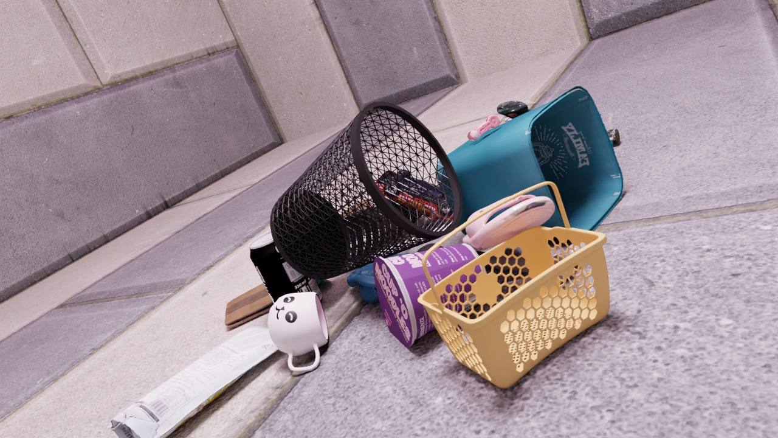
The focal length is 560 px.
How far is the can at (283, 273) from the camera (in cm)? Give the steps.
Edge pixels: (259, 236), (320, 300)
True size ≈ 15.1 cm
Size in pixels = √((320 − 259)² + (300 − 236)²) = 88 px
Distance = focal length × true size ÷ size in pixels = 560 × 15.1 ÷ 88 = 96.1 cm
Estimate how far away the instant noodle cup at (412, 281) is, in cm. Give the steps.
Edge pixels: (375, 259), (475, 258)
True size ≈ 13.4 cm
Size in pixels = √((475 − 375)² + (259 − 258)²) = 100 px
Distance = focal length × true size ÷ size in pixels = 560 × 13.4 ÷ 100 = 75.0 cm
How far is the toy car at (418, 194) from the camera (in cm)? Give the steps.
Edge pixels: (376, 180), (451, 219)
True size ≈ 16.4 cm
Size in pixels = √((451 − 376)² + (219 − 180)²) = 85 px
Distance = focal length × true size ÷ size in pixels = 560 × 16.4 ÷ 85 = 108.0 cm
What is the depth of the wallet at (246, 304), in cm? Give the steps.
Edge pixels: (225, 323), (272, 298)
True size ≈ 10.2 cm
Size in pixels = √((272 − 225)² + (323 − 298)²) = 53 px
Distance = focal length × true size ÷ size in pixels = 560 × 10.2 ÷ 53 = 107.8 cm
